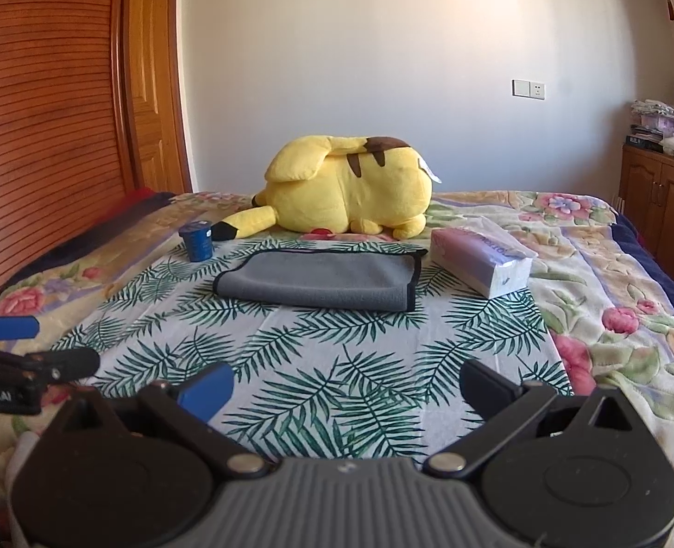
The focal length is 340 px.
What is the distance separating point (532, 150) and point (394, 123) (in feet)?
2.327

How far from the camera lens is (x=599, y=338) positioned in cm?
37.0

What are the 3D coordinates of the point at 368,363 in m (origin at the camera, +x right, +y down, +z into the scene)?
(0.033, 0.093, 0.350)

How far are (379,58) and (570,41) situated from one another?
39.52 inches

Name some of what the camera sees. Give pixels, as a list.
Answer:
- wooden wardrobe (45, 116)

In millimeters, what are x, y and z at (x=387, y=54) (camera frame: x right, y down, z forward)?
(240, -1079, 1422)

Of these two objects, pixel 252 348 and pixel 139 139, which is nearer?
pixel 252 348

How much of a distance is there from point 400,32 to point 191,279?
1.534 m

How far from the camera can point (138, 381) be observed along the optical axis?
1.056 feet

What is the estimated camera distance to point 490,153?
1506 millimetres

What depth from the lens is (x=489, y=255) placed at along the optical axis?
0.442m

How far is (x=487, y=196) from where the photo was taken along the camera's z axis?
90.6cm

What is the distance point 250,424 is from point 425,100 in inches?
64.38

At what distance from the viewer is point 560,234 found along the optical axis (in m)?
0.693

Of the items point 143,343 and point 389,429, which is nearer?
point 389,429

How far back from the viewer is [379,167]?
27.88 inches

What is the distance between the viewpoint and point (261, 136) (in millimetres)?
1778

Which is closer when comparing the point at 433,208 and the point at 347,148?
the point at 347,148
